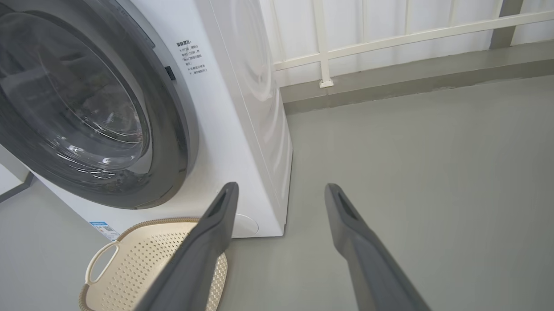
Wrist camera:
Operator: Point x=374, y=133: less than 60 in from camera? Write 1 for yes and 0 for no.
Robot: 1
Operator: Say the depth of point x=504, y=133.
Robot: ~24.5 in
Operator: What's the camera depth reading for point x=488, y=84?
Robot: ~33.8 in
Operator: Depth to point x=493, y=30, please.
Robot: ~35.8 in
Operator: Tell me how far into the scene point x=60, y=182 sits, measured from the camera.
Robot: ~18.0 in
